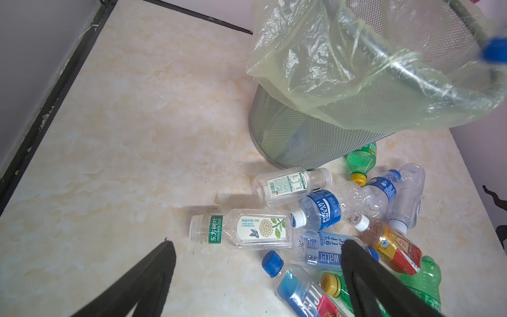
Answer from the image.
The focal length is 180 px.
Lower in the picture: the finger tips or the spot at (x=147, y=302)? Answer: The spot at (x=147, y=302)
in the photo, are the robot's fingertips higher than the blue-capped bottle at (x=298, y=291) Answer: Yes
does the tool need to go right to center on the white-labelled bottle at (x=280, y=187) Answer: Yes
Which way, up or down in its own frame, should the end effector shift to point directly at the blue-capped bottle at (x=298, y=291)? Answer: down
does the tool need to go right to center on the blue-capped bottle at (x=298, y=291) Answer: Yes
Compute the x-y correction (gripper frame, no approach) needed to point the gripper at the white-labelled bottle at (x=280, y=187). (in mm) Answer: right 47 and down 106
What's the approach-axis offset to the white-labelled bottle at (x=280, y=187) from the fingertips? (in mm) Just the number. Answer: 191
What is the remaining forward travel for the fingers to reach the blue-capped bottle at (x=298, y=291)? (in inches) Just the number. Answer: 3.4
